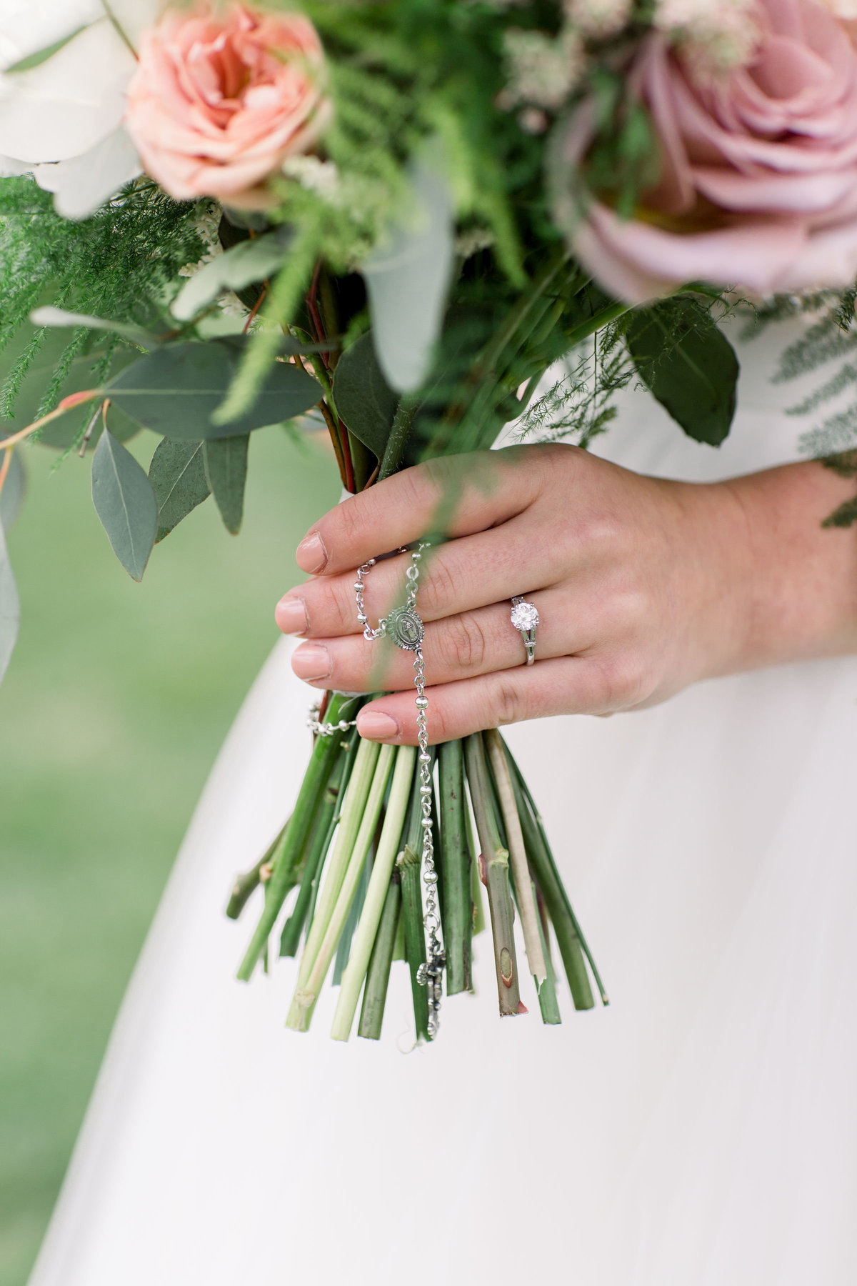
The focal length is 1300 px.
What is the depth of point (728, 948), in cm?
48.3
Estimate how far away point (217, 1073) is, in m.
0.544
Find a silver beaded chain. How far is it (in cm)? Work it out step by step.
Location: (413, 642)
Edge pixels: (401, 549), (435, 1032)
Apparent size = √((435 − 401)² + (1032 − 549)²) = 484 px
Real size ≈ 15.2 cm
Distance from the camera = focal length × real size ÷ apparent size = 1300 × 15.2 ÷ 484 = 40.8 cm
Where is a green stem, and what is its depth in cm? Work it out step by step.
Location: (339, 886)
Edge pixels: (296, 1030), (383, 747)
Apparent size = √((383 − 296)² + (1030 − 747)²) = 296 px
Real size ≈ 9.8 cm
Distance from the camera = focal length × real size ÷ apparent size = 1300 × 9.8 ÷ 296 = 43.0 cm
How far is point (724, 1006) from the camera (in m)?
0.474
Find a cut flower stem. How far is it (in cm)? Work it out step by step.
Location: (374, 893)
Edge pixels: (338, 1039), (410, 746)
Apparent size = √((410 − 338)² + (1039 − 746)²) = 302 px
Real size ≈ 9.8 cm
Distance from the camera = focal length × real size ÷ apparent size = 1300 × 9.8 ÷ 302 = 42.2 cm
